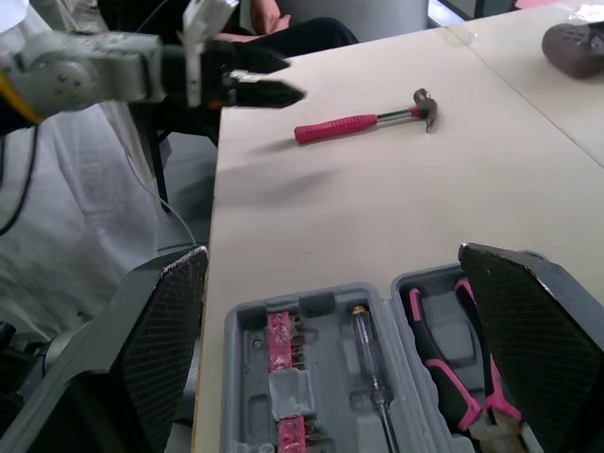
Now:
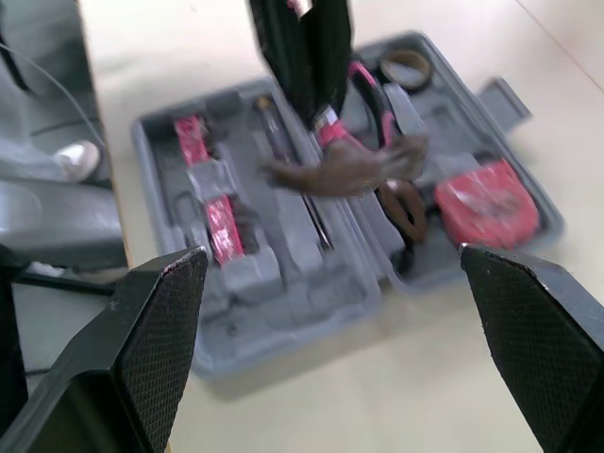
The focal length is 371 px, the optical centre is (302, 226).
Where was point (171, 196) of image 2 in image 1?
[248, 397]
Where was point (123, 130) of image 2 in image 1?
[221, 311]
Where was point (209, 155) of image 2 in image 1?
[294, 360]
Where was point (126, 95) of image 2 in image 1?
[232, 275]
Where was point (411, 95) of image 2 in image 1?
hidden
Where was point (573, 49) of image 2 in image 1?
out of view
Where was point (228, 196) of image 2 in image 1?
[305, 417]
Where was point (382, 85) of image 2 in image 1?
hidden
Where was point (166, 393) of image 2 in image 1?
on the gripper
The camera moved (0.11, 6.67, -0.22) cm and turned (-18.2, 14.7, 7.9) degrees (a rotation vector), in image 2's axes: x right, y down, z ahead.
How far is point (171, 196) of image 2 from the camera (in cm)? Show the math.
Same point in image 1: (248, 397)
Lens distortion: small
Without the rotation = (248, 397) rotated by (18.2, -14.7, -7.9) degrees = (171, 286)
Parallax in y = 286 - 196 = 90 px
Pixels from centre = 286 - 226 = 60 px
Depth = (focal length × move down - pixels from centre × move ahead) / parallax = (371 × 6.67 - 60 × (-0.22)) / 90 = (2474.57 - (-13.2)) / 90 = 2487.77 / 90 = 27.6 cm
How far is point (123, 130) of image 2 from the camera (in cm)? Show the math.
Same point in image 1: (221, 311)
Lens distortion: small
Without the rotation = (221, 311) rotated by (18.2, -14.7, -7.9) degrees = (122, 211)
Parallax in y = 211 - 130 = 81 px
Pixels from centre = 211 - 226 = -15 px
Depth = (focal length × move down - pixels from centre × move ahead) / parallax = (371 × 6.67 - (-15) × (-0.22)) / 81 = (2474.57 - 3.3) / 81 = 2471.27 / 81 = 30.5 cm
